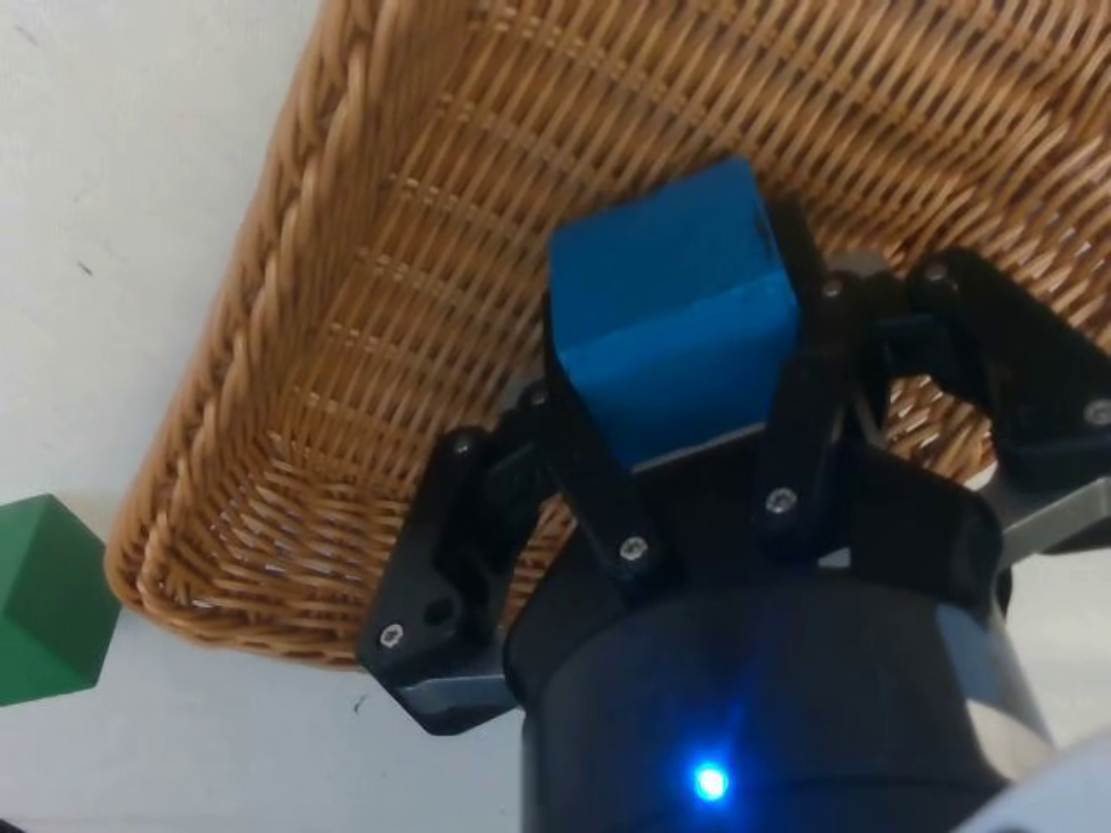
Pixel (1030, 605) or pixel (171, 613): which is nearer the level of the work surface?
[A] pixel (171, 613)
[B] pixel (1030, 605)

B

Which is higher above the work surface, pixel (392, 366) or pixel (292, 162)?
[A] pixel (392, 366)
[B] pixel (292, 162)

B

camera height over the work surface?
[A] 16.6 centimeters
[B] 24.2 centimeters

B

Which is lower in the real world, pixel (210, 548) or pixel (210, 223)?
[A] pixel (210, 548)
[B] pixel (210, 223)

B

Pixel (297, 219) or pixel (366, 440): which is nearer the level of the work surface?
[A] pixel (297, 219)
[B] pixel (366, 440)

B

